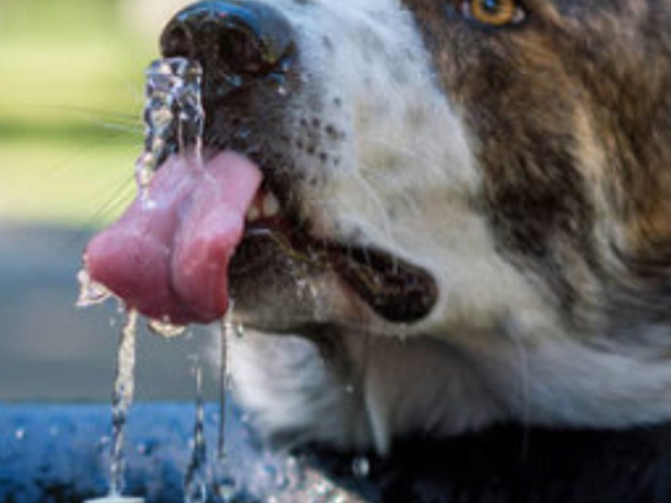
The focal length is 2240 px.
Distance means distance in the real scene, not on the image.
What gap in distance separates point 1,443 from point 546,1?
3.22 ft

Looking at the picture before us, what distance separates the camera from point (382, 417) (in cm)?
320

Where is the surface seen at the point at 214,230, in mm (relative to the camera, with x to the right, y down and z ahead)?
(-132, -23, 2455)

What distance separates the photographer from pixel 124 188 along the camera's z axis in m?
2.96

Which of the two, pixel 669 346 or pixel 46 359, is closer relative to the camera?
pixel 669 346

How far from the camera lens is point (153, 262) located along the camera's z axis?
2.37m

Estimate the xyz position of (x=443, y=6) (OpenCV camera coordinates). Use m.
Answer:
(0.15, -0.34, 3.11)

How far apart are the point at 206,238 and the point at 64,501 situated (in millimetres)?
581

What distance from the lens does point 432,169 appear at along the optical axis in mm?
2930

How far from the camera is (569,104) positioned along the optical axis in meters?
3.14

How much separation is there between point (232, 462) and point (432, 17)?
670mm

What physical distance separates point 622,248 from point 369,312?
0.54 metres

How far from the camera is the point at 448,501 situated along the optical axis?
286 centimetres

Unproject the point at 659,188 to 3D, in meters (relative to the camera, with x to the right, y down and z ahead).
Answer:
(0.48, -0.09, 3.29)

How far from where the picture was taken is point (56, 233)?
14615 millimetres

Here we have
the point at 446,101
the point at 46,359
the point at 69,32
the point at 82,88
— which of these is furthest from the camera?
the point at 69,32

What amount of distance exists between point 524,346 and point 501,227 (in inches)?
7.1

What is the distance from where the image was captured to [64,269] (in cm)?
1322

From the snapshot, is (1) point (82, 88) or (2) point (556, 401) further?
(1) point (82, 88)

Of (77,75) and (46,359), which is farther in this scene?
(77,75)

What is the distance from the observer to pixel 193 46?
2529 mm

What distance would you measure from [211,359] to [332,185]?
1177 mm

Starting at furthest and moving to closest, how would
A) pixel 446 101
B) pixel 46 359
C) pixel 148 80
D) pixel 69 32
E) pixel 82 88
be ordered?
1. pixel 69 32
2. pixel 82 88
3. pixel 46 359
4. pixel 446 101
5. pixel 148 80
